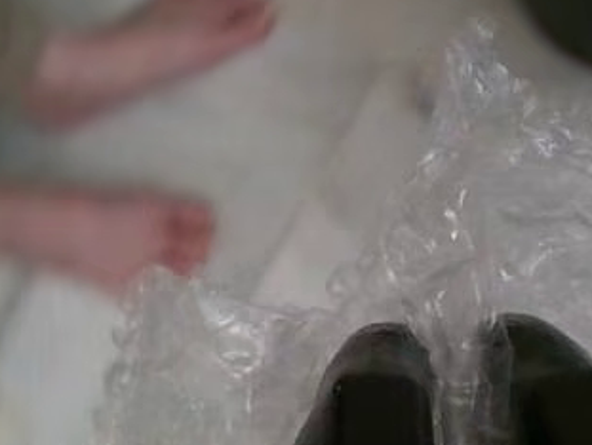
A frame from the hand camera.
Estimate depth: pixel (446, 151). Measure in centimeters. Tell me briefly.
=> Pixel (446, 151) appears at a camera distance of 12.4 centimetres.
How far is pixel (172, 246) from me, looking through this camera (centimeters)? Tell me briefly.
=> The distance from the camera to pixel (172, 246) is 72.1 centimetres.
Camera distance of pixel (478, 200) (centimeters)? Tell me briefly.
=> Measured from the camera, pixel (478, 200) is 11.7 centimetres away.
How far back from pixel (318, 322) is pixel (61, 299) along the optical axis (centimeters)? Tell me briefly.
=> Seen from the camera, pixel (61, 299) lies further off than pixel (318, 322) by about 63.8 centimetres.
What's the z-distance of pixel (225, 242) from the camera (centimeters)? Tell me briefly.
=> Seen from the camera, pixel (225, 242) lies at a depth of 72.7 centimetres.
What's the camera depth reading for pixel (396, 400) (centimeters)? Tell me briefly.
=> From the viewpoint of this photo, pixel (396, 400) is 7.1 centimetres away.
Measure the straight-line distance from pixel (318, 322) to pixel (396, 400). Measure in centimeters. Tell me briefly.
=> Measured in 3D, the distance from pixel (318, 322) to pixel (396, 400) is 5.0 centimetres.
